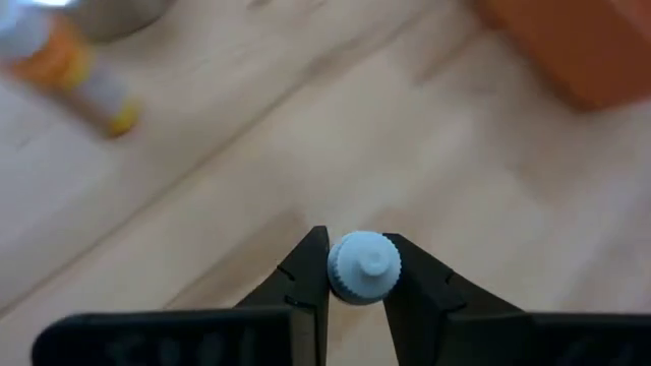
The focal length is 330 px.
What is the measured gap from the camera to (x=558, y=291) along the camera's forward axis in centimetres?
22.9

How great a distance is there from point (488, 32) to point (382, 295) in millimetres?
269

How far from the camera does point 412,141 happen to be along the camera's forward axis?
0.780 feet

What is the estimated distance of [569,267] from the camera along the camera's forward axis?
0.234 m

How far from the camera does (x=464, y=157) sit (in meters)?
0.241

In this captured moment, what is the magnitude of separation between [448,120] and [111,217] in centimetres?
23.7

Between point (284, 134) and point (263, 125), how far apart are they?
1.5cm

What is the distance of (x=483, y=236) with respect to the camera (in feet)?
0.755

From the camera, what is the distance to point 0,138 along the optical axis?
20.0cm

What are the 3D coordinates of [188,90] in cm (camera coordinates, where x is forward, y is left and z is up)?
(22.3, 9.5, 6.5)

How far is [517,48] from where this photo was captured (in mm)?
267

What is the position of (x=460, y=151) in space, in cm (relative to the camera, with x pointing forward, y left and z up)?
(24.1, -9.7, 2.5)

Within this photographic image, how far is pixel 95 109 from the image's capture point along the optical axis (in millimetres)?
176

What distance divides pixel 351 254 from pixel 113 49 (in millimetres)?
235
